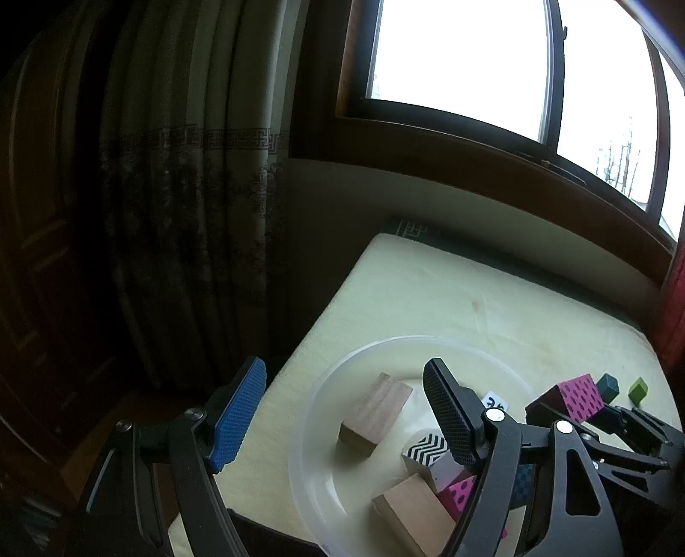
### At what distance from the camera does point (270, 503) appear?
13.7 cm

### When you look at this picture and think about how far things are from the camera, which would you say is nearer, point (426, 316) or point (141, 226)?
point (426, 316)

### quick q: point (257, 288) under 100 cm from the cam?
yep

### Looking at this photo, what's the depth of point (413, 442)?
18.9 cm

